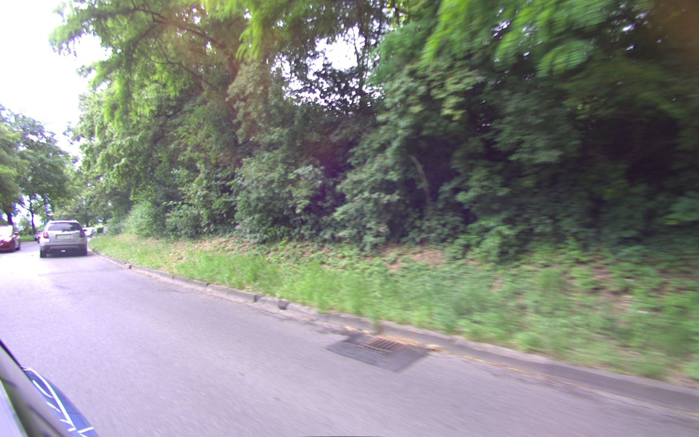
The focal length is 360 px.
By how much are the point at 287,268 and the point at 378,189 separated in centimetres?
253

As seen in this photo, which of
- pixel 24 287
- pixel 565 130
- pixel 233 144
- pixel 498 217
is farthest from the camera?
pixel 233 144

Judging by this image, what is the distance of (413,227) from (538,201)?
89.0 inches

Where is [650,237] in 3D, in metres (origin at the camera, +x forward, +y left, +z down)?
(5.10, -4.30, 0.28)

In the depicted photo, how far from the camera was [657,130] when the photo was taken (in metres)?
6.03

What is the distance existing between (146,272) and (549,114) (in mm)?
11193

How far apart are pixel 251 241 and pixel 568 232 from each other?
8.00 metres

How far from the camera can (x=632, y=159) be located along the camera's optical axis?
5744mm

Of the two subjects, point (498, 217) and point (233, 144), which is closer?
point (498, 217)

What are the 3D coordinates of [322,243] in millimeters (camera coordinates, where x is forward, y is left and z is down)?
(8702, 521, 616)

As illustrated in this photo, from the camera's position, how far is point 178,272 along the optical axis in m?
9.53

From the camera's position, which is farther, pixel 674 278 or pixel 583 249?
pixel 583 249

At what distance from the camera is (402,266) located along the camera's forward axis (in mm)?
6591

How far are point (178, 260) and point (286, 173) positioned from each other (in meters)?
5.40

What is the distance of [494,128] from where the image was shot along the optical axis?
17.7ft

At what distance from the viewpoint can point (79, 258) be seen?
1697cm

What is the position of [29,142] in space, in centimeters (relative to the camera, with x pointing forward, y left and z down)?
(4969, 4301, -991)

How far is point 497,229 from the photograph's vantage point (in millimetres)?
5949

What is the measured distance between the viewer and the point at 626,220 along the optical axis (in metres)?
5.12

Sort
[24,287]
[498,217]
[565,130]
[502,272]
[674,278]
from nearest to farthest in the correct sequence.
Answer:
[674,278]
[565,130]
[502,272]
[498,217]
[24,287]

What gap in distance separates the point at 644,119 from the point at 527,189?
1.80m

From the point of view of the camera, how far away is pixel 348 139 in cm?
842

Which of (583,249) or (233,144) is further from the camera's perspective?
(233,144)
